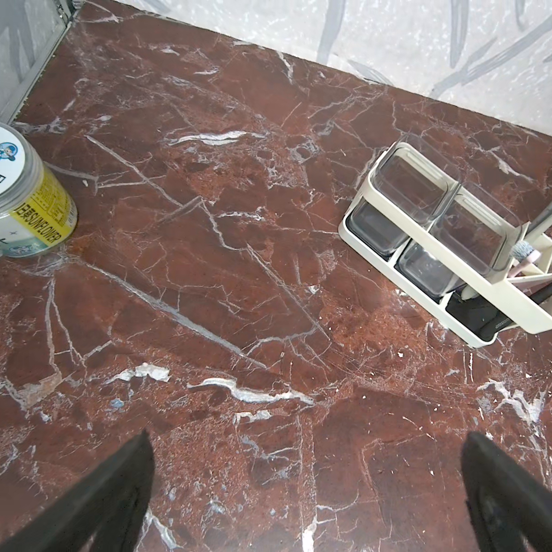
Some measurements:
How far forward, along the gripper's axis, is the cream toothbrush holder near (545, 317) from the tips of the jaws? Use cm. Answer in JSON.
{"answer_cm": 17.3}

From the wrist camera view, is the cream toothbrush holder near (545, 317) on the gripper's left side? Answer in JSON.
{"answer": false}

